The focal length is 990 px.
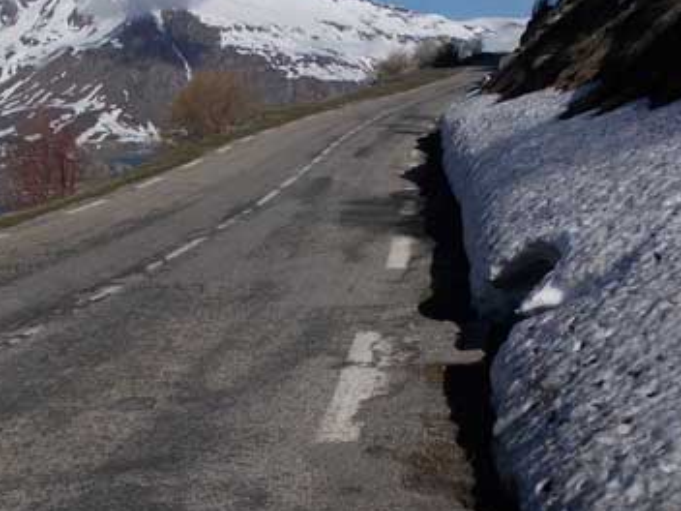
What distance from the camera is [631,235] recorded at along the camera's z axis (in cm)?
735

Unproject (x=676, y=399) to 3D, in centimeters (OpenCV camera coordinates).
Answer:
(167, 72, 482)

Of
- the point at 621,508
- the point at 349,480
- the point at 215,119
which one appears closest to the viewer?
the point at 621,508

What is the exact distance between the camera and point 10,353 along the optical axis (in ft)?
25.4

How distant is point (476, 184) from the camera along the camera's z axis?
1290 cm

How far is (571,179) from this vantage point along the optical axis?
9958 mm

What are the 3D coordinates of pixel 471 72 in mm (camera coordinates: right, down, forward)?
(7610, -10568, 57722)

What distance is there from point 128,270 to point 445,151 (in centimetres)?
944

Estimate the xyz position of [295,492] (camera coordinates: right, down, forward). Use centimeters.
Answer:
(-23, 123, 505)

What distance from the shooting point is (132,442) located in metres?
5.79

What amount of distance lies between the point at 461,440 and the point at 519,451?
0.67 meters

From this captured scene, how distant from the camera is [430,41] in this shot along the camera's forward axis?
251 ft

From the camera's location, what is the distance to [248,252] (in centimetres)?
1210

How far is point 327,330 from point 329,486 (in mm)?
3238

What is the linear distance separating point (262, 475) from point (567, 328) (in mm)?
2274

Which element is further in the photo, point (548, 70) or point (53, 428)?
point (548, 70)

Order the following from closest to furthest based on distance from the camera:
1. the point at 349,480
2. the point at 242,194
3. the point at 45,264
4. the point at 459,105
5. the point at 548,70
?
the point at 349,480, the point at 45,264, the point at 242,194, the point at 548,70, the point at 459,105

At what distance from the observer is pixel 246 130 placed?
115 feet

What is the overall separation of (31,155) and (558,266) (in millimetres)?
76301

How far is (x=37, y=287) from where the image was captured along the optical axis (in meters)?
10.4

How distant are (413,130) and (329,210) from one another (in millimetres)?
13969

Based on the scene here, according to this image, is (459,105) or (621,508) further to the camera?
(459,105)
